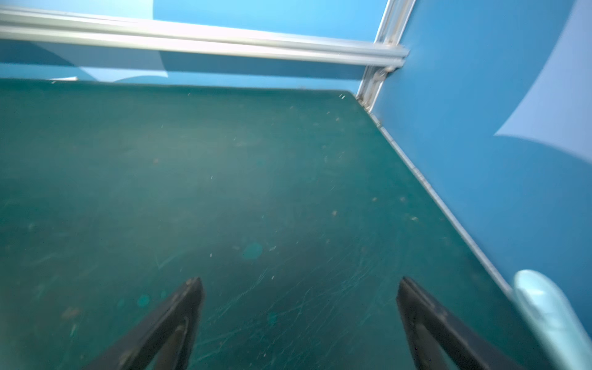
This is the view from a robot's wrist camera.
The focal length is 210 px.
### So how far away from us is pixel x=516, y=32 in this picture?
Somewhere near 22.0cm.

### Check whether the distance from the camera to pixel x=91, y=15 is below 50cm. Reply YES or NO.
YES

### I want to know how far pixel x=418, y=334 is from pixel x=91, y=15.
I'd say 49.0cm.

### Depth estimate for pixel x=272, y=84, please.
Looks like 42.8cm.

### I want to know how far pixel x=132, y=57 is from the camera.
Maybe 34.4cm.

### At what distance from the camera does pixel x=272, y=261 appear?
20.1cm, roughly.

